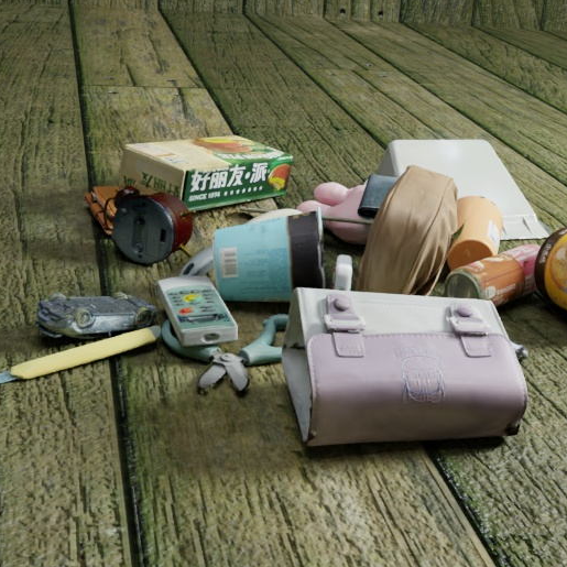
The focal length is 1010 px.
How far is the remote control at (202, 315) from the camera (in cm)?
102.4
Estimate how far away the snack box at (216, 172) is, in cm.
139.4
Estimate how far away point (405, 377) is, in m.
0.855
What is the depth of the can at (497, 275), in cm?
117.7
